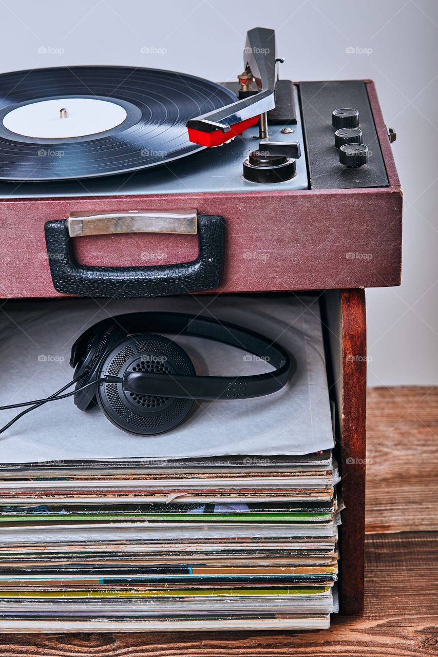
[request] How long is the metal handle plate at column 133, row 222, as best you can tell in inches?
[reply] 3.7 in
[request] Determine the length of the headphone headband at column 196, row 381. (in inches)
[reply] 7.1 in
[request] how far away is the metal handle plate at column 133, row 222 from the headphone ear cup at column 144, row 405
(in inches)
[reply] 6.0 in
